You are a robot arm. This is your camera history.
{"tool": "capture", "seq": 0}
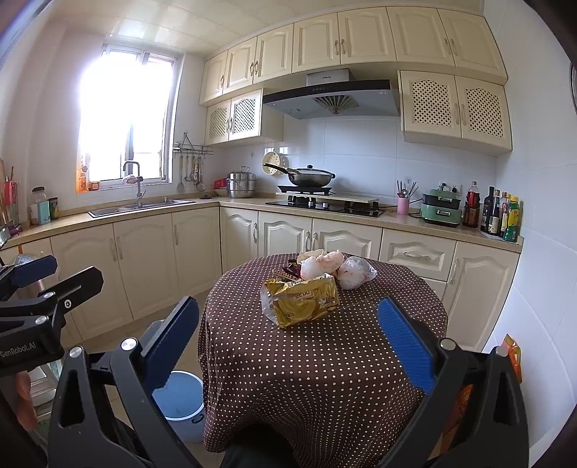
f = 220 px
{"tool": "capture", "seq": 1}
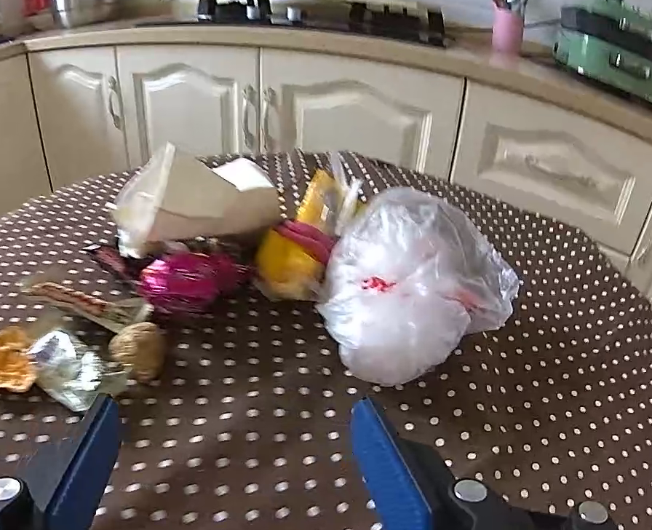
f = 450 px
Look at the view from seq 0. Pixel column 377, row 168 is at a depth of 153.4cm.
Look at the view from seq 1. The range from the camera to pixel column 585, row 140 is 68.2cm.
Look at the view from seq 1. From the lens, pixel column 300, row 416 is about 18.9cm away.
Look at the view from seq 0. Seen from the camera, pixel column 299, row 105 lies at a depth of 144.1cm.
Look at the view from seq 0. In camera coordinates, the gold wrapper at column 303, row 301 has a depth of 38.9cm.
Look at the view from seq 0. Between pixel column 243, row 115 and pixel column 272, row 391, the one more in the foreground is pixel column 272, row 391.
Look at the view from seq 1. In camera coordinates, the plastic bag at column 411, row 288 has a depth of 20.7cm.
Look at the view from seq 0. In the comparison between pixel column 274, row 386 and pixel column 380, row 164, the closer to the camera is pixel column 274, row 386.
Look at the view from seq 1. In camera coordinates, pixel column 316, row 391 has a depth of 20.1cm.
